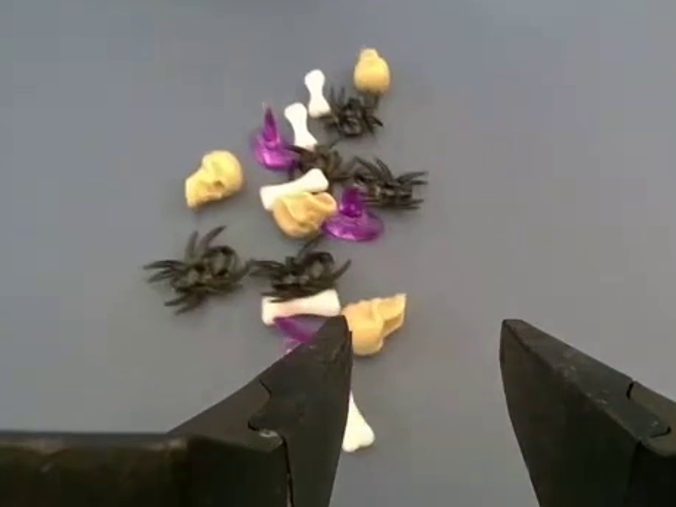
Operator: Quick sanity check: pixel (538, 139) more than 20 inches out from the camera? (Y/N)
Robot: N
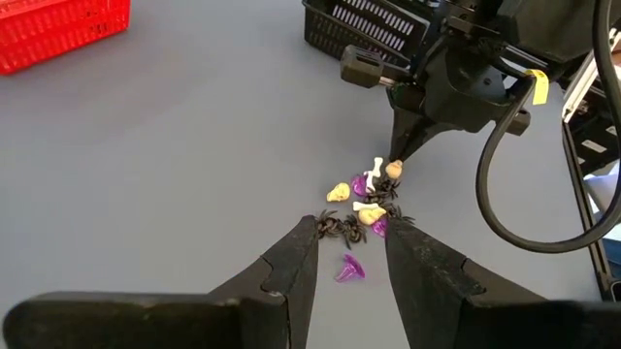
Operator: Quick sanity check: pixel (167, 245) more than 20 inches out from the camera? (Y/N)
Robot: N
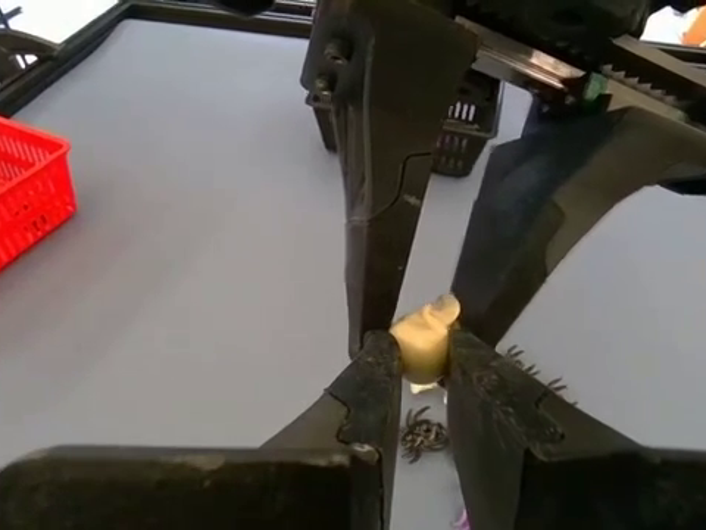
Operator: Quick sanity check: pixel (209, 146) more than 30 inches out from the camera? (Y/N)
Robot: N
